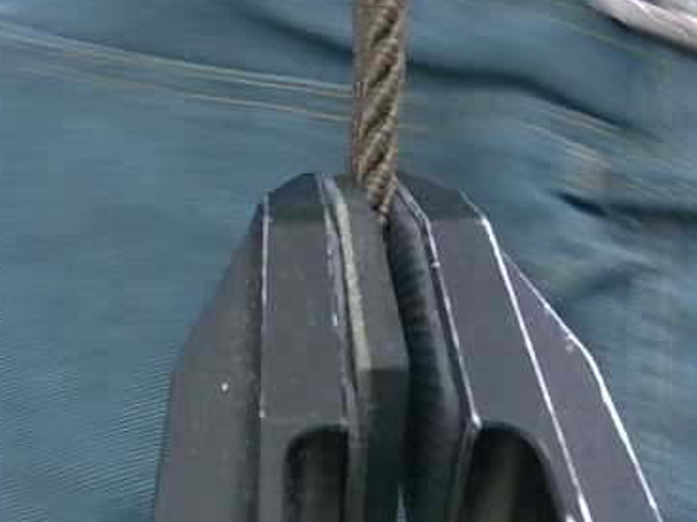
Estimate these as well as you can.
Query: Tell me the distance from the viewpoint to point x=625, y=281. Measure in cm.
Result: 13.8
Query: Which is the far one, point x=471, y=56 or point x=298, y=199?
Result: point x=471, y=56
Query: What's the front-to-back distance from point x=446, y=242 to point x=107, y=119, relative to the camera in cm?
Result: 11.5
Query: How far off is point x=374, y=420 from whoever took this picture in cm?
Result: 6.4
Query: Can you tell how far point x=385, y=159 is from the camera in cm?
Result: 8.2
